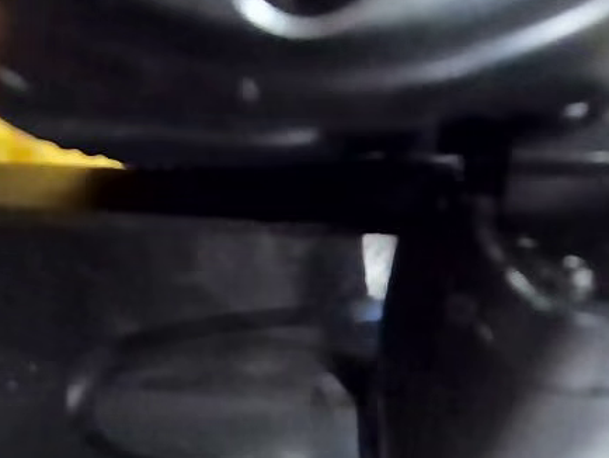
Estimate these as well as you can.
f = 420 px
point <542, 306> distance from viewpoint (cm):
4
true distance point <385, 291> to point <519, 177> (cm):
4
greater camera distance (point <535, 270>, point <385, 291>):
point <385, 291>
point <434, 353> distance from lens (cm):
6
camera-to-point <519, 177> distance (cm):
5
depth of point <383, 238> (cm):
10
